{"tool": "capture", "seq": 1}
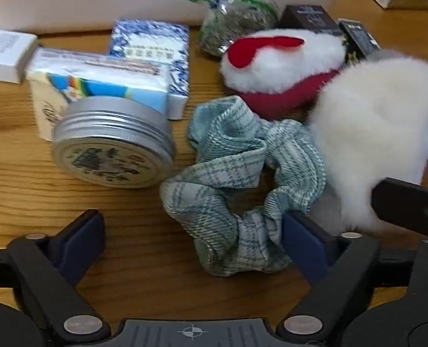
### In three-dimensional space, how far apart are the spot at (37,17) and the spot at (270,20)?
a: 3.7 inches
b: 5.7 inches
b

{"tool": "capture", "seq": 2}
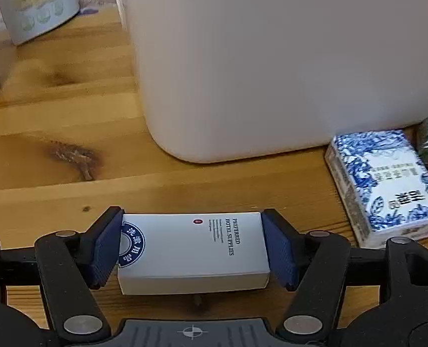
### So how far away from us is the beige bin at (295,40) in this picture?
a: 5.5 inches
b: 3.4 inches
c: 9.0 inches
a

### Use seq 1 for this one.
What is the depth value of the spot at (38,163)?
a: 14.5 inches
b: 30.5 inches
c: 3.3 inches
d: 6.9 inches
d

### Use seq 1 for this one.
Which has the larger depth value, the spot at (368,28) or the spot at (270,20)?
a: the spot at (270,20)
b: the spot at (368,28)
b

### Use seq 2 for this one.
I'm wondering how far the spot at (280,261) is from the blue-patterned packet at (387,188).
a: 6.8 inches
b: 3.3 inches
b

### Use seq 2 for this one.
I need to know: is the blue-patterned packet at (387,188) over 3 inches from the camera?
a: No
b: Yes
b

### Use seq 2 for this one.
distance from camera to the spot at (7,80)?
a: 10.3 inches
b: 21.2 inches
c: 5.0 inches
a

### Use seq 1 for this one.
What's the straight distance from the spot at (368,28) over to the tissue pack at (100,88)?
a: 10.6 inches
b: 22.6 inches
a

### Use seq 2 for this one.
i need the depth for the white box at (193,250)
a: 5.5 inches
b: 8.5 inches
a

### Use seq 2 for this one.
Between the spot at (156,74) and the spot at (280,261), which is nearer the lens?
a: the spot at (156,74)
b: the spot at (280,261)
b

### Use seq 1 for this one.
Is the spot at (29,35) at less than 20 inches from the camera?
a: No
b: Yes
b

